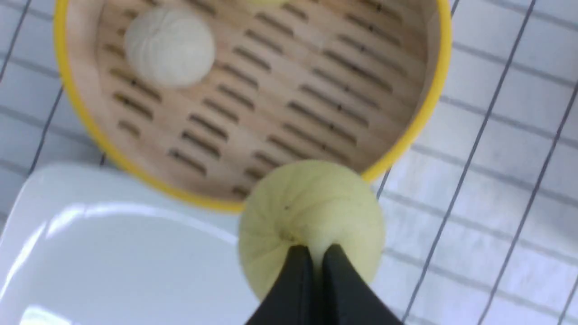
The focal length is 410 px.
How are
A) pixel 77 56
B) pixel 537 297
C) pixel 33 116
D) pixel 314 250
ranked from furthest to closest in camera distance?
1. pixel 33 116
2. pixel 537 297
3. pixel 77 56
4. pixel 314 250

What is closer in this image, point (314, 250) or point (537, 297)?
point (314, 250)

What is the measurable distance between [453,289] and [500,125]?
116mm

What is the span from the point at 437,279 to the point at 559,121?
134mm

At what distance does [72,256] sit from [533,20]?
1.179ft

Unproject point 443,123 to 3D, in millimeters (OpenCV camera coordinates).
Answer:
(100, -32, 280)

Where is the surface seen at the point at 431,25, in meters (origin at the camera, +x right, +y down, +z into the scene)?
(0.076, -0.083, 0.236)

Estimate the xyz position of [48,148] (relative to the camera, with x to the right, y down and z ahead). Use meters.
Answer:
(-0.182, -0.016, 0.300)

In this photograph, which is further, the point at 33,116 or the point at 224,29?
the point at 33,116

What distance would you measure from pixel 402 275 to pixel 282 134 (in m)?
0.126

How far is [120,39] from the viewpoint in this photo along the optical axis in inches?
10.34

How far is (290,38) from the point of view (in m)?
0.260

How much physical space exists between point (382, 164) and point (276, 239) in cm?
11.8

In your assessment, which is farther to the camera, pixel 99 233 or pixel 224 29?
pixel 99 233

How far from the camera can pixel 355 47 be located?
10.09 inches

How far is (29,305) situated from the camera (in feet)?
0.972

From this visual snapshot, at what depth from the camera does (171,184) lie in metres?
0.251

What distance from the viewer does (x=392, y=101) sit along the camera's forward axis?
251 millimetres

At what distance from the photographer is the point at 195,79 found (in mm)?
255

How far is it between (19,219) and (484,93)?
1.086ft

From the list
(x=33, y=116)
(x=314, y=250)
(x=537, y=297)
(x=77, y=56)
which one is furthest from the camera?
(x=33, y=116)

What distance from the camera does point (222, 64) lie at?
26.3 cm

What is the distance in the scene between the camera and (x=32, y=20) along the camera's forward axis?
0.302m
